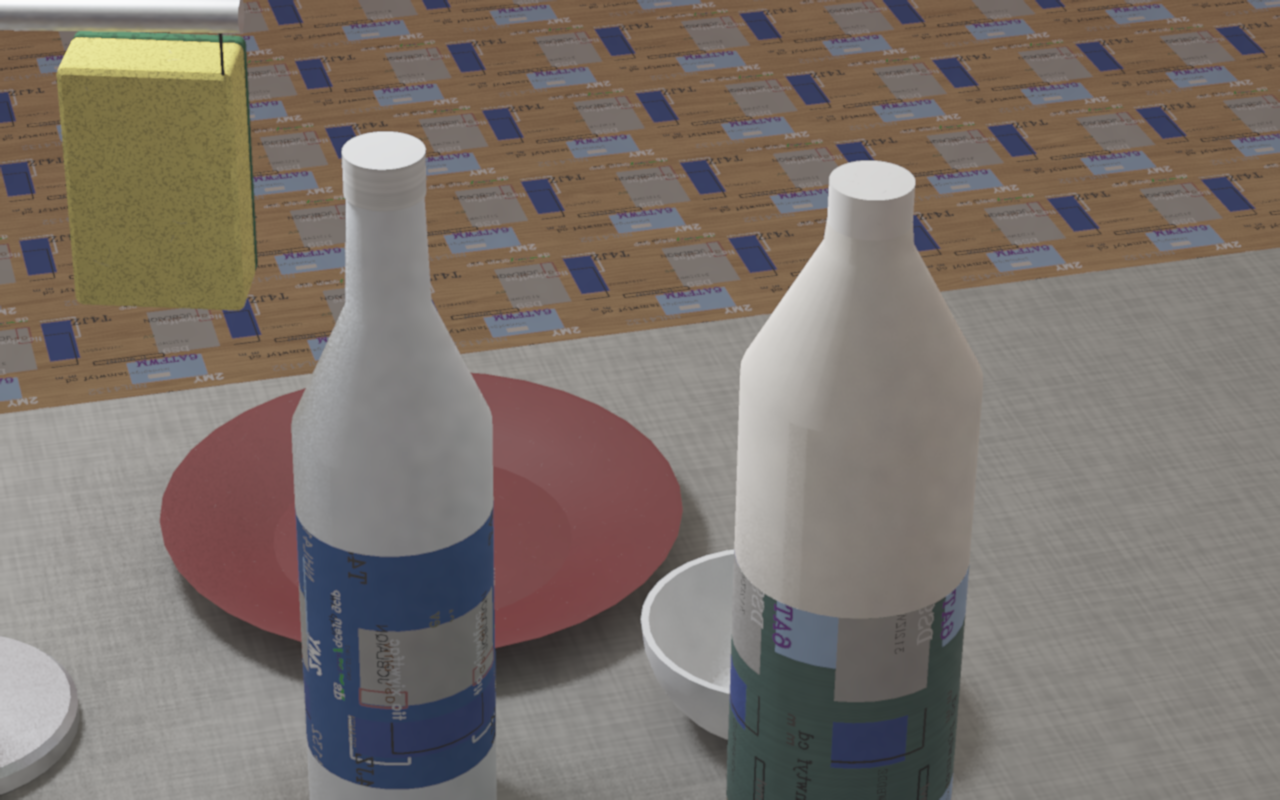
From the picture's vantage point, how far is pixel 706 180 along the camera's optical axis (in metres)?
3.649

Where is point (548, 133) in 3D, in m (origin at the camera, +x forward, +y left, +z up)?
(3.743, 0.104, 0.302)

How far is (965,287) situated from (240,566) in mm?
2045

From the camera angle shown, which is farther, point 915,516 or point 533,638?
point 533,638

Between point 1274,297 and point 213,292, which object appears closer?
point 213,292

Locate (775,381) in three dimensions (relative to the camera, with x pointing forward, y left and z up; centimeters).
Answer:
(117.3, -4.8, 0.7)

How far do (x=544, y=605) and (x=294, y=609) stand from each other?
110 mm

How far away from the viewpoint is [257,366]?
329.2cm

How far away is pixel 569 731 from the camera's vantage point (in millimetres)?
1396

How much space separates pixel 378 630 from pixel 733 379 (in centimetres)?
42.8

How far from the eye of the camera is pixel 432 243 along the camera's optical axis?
3.516 m

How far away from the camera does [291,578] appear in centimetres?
148.4

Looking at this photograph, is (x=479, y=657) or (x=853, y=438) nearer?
(x=853, y=438)

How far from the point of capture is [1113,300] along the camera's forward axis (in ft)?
5.646

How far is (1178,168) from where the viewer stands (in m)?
3.689

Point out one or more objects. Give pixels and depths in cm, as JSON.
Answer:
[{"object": "bottle", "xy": [394, 517], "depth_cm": 123.0}]

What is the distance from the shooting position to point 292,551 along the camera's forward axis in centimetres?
150.3

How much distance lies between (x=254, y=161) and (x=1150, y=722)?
7.848 ft
